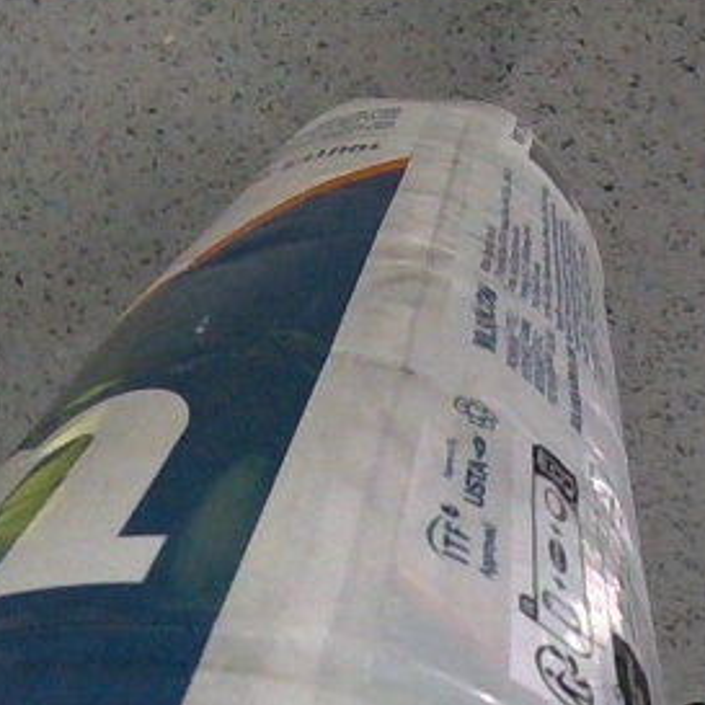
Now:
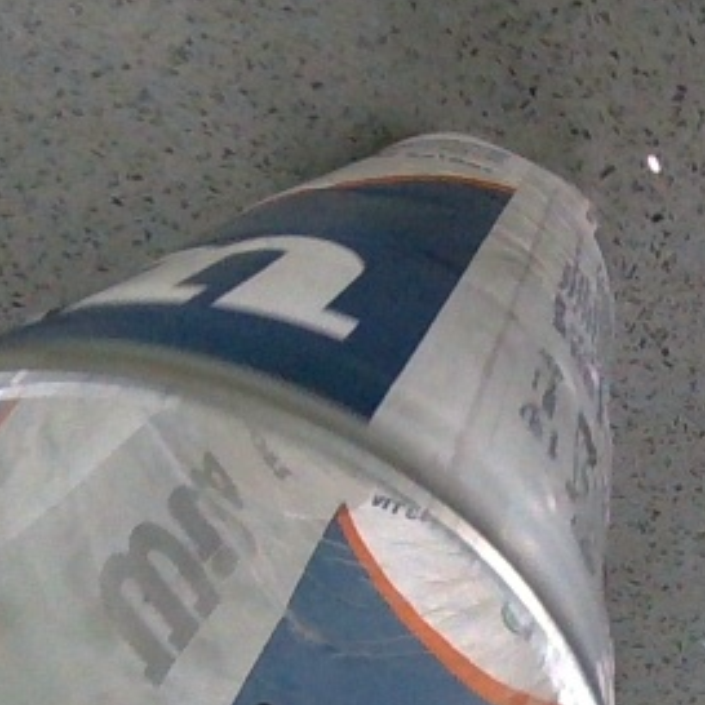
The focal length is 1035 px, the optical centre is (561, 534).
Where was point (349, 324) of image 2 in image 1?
moved
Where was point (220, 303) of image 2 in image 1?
moved
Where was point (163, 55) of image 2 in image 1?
[190, 6]
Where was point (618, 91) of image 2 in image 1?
[582, 73]
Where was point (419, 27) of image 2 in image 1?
[416, 3]
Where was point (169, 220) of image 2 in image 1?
[176, 151]
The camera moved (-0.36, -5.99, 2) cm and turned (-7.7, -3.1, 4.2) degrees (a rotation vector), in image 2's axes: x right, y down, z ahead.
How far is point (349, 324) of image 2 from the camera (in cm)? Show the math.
In image 1: it moved, so can't triangulate
Estimated depth ≈ 9.5 cm
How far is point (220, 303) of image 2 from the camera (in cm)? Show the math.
In image 1: it moved, so can't triangulate
Estimated depth ≈ 9.2 cm
